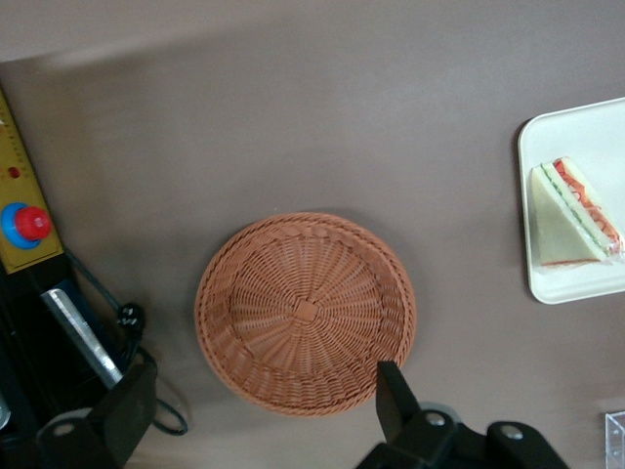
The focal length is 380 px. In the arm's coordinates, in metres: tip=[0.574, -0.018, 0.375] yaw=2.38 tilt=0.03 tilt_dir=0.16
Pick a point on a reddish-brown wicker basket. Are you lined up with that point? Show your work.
Reddish-brown wicker basket: at (305, 302)
Where the gripper would land: (309, 229)
Gap right in the picture ≈ -0.010 m
Gap up in the picture ≈ -0.107 m
Picture right, in the arm's axes = (cos(yaw), sin(yaw)) = (cos(2.38), sin(2.38)) = (-0.724, 0.690)
Picture up, in the arm's axes = (-sin(yaw), cos(yaw)) = (-0.690, -0.724)
Move = gap right · picture right + gap up · picture up = -0.010 · (-0.724, 0.690) + (-0.107) · (-0.690, -0.724) = (0.081, 0.071) m
Goal = tip + move = (0.574, -0.018) + (0.081, 0.071) = (0.655, 0.053) m
Length of the move = √(0.081² + 0.071²) = 0.108 m
Lined up (within 0.02 m)? 0.108 ≥ 0.02, so no
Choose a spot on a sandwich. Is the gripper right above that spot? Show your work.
Sandwich: at (576, 230)
Where the gripper would land: (309, 229)
Gap right in the picture ≈ 0.327 m
Gap up in the picture ≈ 0.001 m
Picture right, in the arm's axes = (cos(yaw), sin(yaw)) = (cos(2.38), sin(2.38)) = (-0.724, 0.690)
Picture up, in the arm's axes = (-sin(yaw), cos(yaw)) = (-0.690, -0.724)
Move = gap right · picture right + gap up · picture up = 0.327 · (-0.724, 0.690) + 0.001 · (-0.690, -0.724) = (-0.237, 0.225) m
Goal = tip + move = (0.574, -0.018) + (-0.237, 0.225) = (0.337, 0.207) m
Length of the move = √((-0.237)² + 0.225²) = 0.327 m
Lined up (within 0.02 m)? 0.327 ≥ 0.02, so no
